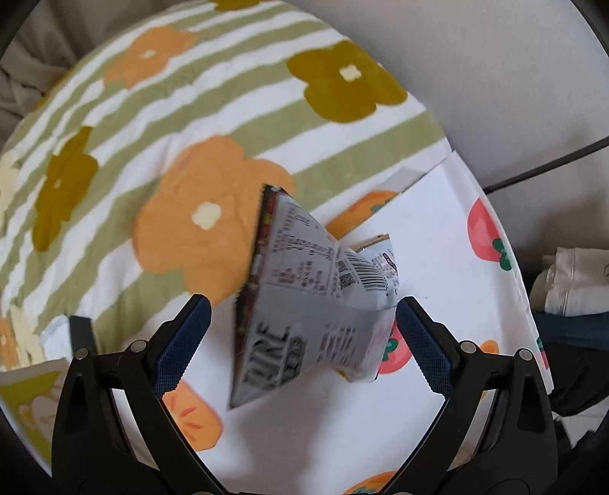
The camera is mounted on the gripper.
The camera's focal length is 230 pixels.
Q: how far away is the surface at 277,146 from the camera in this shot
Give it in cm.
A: 38.2cm
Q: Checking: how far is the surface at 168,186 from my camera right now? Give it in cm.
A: 34.1cm
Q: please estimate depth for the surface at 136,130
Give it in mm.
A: 347mm
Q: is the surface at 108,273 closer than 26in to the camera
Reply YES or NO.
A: YES
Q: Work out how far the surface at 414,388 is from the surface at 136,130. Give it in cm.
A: 59.0cm
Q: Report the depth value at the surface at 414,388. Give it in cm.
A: 16.4cm
